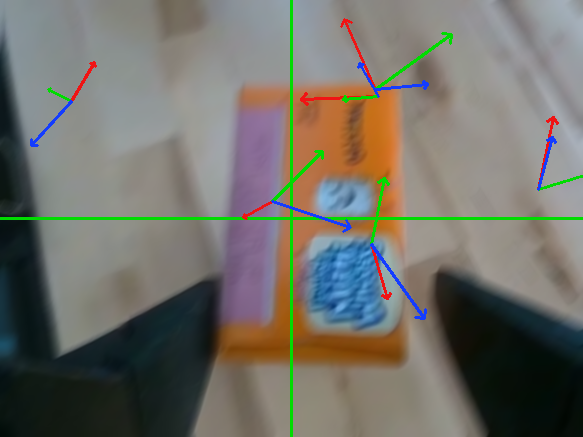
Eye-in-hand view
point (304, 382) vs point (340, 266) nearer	point (340, 266)
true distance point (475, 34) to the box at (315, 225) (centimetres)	22
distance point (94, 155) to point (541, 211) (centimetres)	26
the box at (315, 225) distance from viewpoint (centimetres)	9
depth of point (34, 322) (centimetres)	21
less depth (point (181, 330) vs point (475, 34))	point (181, 330)
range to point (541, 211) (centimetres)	22
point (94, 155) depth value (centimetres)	24
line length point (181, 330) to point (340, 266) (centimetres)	4
